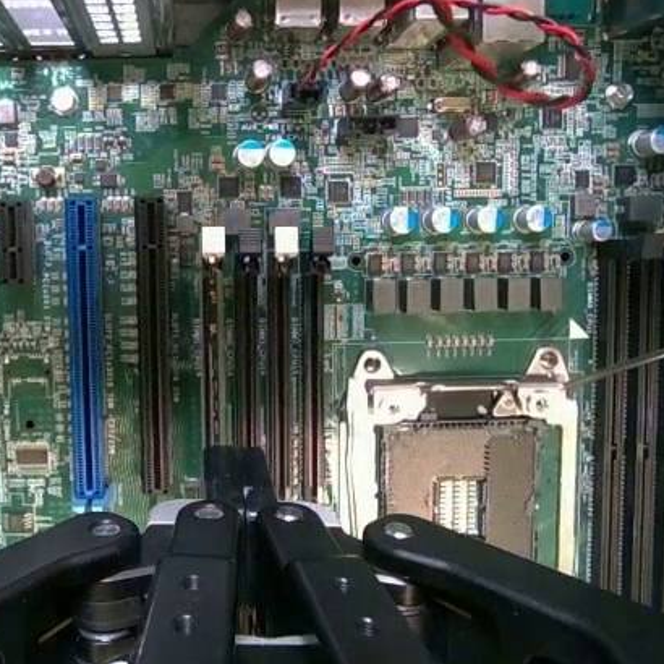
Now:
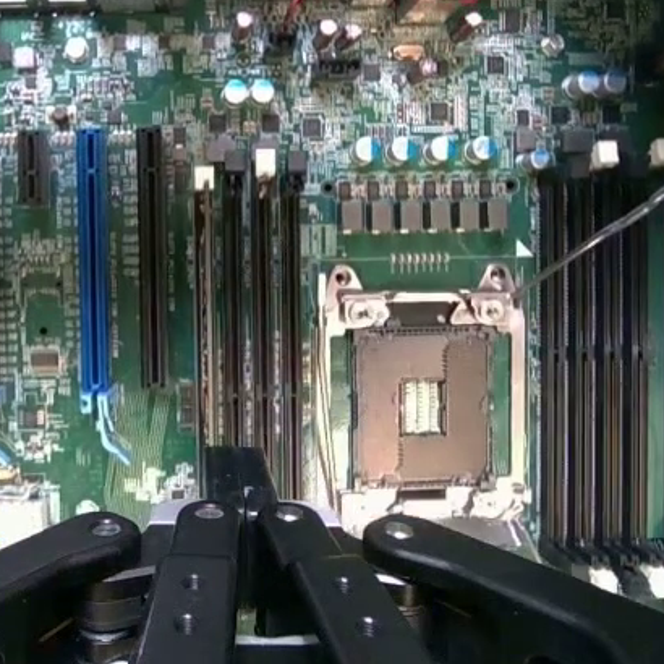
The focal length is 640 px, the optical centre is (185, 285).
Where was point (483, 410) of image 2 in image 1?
[528, 512]
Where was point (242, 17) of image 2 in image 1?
[258, 66]
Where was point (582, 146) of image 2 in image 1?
[650, 214]
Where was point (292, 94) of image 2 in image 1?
[316, 153]
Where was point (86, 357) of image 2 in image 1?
[79, 453]
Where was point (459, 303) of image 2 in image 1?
[503, 393]
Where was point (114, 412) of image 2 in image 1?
hidden
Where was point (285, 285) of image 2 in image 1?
[306, 373]
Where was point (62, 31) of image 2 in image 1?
[47, 79]
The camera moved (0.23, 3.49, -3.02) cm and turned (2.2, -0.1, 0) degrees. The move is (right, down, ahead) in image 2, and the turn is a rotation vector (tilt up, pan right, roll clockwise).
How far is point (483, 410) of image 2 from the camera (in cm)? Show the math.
In image 1: (528, 512)
Lens distortion: small
Corrected for the turn = (528, 512) rotated by (-2.2, 0.1, 0) degrees = (534, 540)
Parallax in y = 540 - 410 = 130 px
Pixels from centre = 540 - 285 = 255 px
Depth = (focal length * move down - pixels from centre * move ahead) / parallax = (640 * 3.49 - 255 * (-3.02)) / 130 = (2233.6 - (-770.1)) / 130 = 3003.7 / 130 = 23.1 cm
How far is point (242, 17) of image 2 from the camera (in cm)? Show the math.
In image 1: (258, 66)
Lens distortion: small
Corrected for the turn = (258, 66) rotated by (-2.2, 0.1, 0) degrees = (258, 93)
Parallax in y = 93 - 17 = 76 px
Pixels from centre = 93 - 285 = -192 px
Depth = (focal length * move down - pixels from centre * move ahead) / parallax = (640 * 3.49 - (-192) * (-3.02)) / 76 = (2233.6 - 579.84) / 76 = 1653.76 / 76 = 21.8 cm
